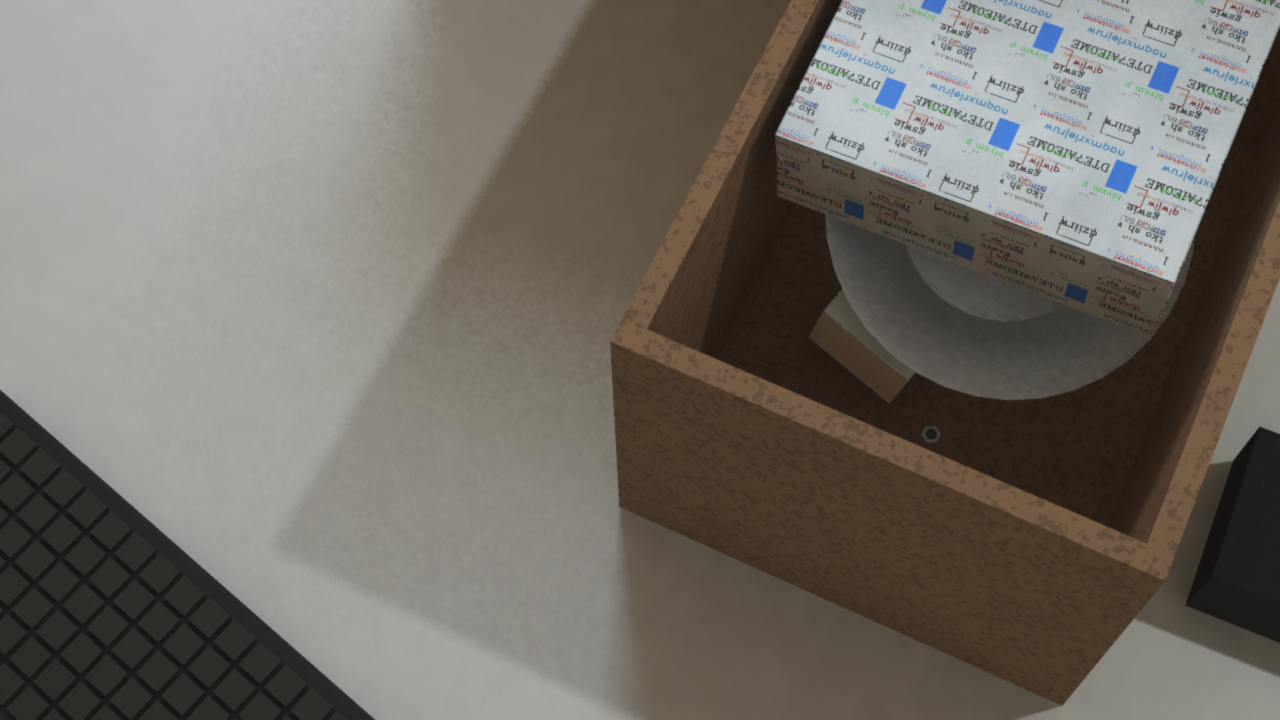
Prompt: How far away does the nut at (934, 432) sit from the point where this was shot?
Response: The depth is 104.9 centimeters.

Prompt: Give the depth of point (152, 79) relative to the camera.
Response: Depth: 115.5 centimeters.

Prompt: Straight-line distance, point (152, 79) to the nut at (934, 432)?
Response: Around 52.2 centimeters, point to point.

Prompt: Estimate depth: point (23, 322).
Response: Estimated at 108.8 centimeters.

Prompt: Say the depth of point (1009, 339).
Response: Roughly 97.0 centimeters.

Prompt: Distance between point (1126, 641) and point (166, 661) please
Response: The distance is about 51.0 centimeters.

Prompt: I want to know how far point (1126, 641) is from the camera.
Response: I'd estimate 100.5 centimeters.

